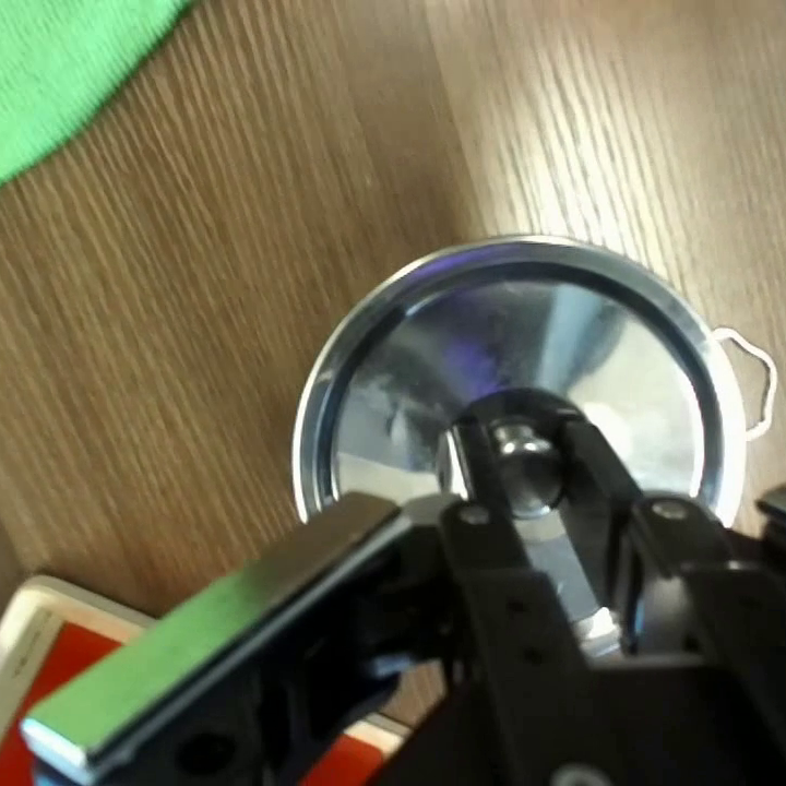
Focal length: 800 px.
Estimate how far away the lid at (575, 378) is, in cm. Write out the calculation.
Real span ≈ 9.2 cm
Edge pixels: (310, 377), (734, 379)
Span in pixels = √((734 − 310)² + (379 − 377)²) = 424 px
Distance = focal length × real span / span in pixels = 800 × 9.2 / 424 = 17.4 cm
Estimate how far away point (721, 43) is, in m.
0.245
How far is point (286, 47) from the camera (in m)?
0.235
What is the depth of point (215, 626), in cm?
9.9
